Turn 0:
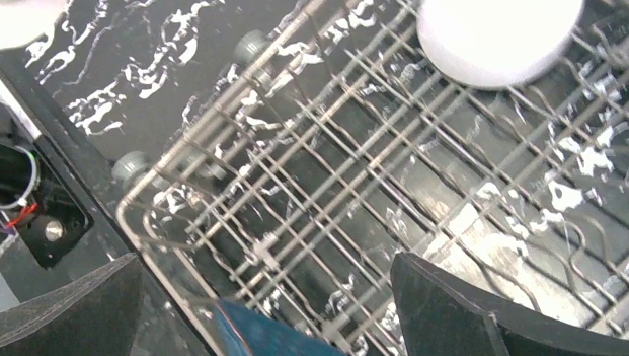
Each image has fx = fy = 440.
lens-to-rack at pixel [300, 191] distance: 0.364 m
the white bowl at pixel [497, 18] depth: 0.304 m
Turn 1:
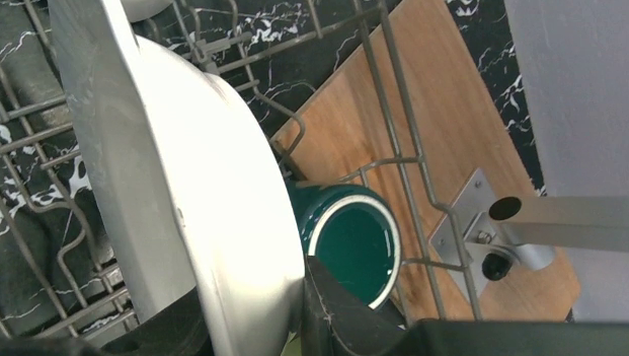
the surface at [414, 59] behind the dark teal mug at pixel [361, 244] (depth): 0.143 m
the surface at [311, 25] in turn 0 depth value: 0.407 m
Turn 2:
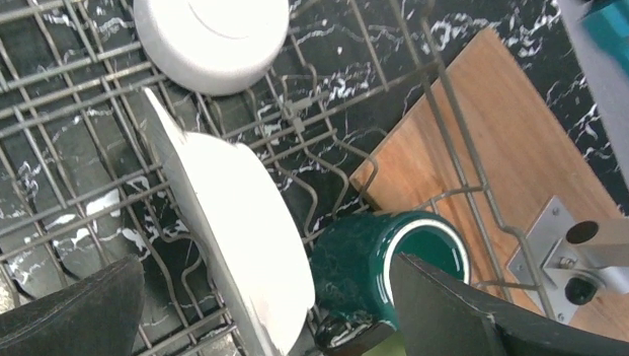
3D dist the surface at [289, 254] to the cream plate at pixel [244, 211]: 0.029 m
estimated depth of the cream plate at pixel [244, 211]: 0.183 m
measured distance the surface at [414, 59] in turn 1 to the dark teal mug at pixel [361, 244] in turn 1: 0.210 m
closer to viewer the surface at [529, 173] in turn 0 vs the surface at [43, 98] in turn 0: the surface at [529, 173] in turn 0
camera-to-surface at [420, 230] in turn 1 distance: 0.356 m
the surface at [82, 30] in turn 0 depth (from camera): 0.465 m
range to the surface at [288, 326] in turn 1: 0.117 m
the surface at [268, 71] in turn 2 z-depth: 0.359 m
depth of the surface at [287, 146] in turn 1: 0.320 m
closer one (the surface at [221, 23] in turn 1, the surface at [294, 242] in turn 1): the surface at [294, 242] in turn 1
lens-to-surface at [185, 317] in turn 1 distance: 0.085 m
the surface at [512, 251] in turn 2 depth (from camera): 0.436 m
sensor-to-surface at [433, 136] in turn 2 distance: 0.411 m
